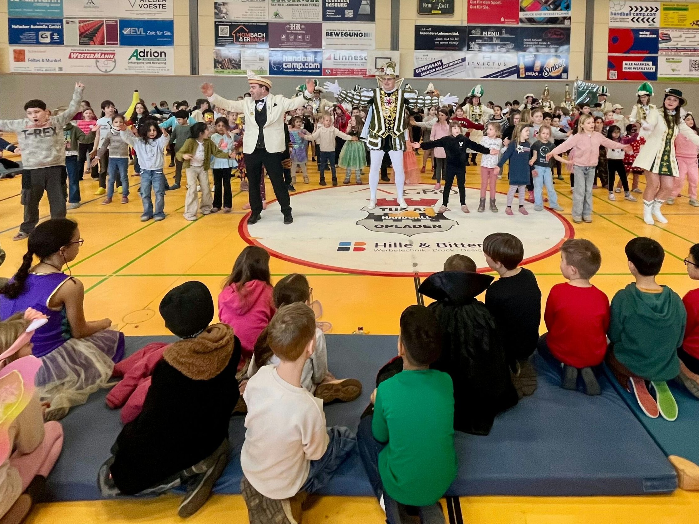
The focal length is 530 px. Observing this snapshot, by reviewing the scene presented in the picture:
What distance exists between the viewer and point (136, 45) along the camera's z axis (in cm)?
1886

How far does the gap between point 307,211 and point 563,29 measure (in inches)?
591

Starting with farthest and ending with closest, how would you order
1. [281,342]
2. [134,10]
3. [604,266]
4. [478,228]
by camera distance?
1. [134,10]
2. [478,228]
3. [604,266]
4. [281,342]

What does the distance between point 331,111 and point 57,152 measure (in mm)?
7009

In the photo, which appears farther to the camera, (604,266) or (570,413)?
(604,266)

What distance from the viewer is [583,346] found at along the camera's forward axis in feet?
10.2

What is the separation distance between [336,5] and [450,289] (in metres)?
18.5

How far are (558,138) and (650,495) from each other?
10126mm

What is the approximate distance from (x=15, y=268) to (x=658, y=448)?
19.3 feet

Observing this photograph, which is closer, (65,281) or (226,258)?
(65,281)

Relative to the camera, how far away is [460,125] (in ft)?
32.4

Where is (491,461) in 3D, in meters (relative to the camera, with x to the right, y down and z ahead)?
(0.68, 0.96, 2.58)

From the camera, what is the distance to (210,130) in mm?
9393

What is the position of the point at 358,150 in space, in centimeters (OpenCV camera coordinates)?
(19, -231, 1110)

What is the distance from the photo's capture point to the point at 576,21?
1870 cm

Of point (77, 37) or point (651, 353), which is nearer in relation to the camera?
point (651, 353)

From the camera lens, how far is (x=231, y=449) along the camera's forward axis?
2.70m

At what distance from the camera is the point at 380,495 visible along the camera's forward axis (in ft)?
7.99

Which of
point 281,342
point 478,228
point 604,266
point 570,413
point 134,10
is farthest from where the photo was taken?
point 134,10

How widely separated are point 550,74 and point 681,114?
11270 mm

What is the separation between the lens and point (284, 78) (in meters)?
19.0

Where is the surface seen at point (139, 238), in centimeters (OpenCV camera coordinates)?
(-274, -30, 694)

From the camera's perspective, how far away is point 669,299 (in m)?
3.00
